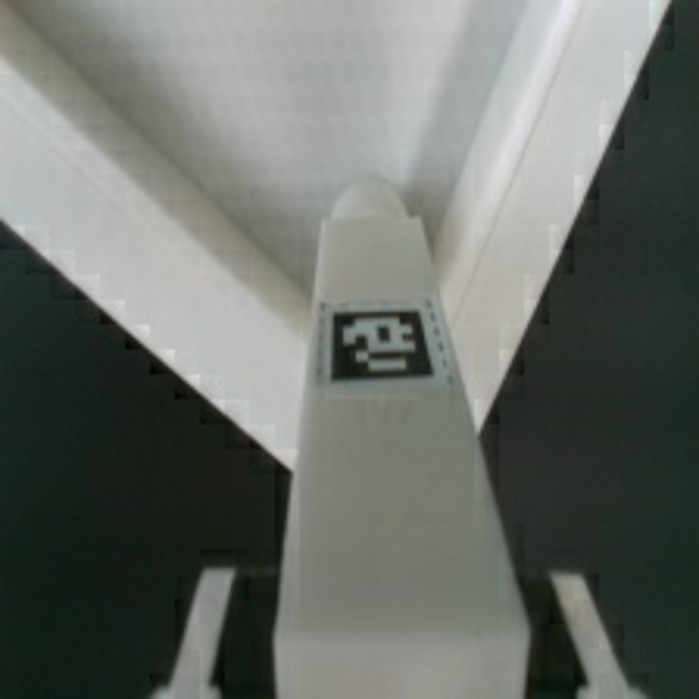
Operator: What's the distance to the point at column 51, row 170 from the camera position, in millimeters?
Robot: 150 millimeters.
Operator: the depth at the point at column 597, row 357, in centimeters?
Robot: 19.6 centimeters.
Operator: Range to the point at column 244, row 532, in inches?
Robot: 8.4 inches.
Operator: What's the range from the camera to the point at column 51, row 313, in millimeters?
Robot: 192 millimeters.
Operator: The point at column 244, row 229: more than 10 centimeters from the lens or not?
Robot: Yes.
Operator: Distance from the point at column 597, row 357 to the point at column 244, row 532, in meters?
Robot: 0.151 meters.
